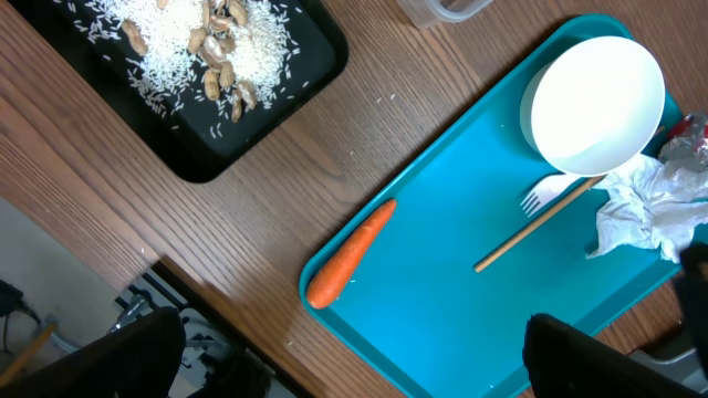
Turning the photo upside down by spinning it 180 degrees, on which side would the black tray at (195, 154) appear, left or right?
A) right B) left
Answer:
A
Poking the black tray at (195, 154) so it moves toward the image's vertical centre line: right or left side?
A) right B) left
Answer:
B
